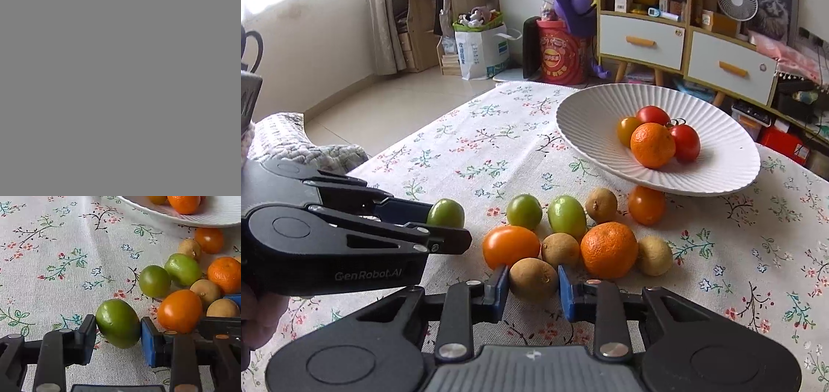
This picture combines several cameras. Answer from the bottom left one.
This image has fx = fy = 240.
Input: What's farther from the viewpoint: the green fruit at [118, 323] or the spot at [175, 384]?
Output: The green fruit at [118, 323].
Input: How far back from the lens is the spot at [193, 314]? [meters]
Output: Close to 0.159m.
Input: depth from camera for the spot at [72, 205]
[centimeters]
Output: It's roughly 26.6cm from the lens.
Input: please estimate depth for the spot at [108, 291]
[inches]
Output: Close to 7.6in.
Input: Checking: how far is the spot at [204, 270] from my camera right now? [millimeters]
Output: 215mm or so.
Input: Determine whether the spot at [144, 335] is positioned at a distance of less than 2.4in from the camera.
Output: no
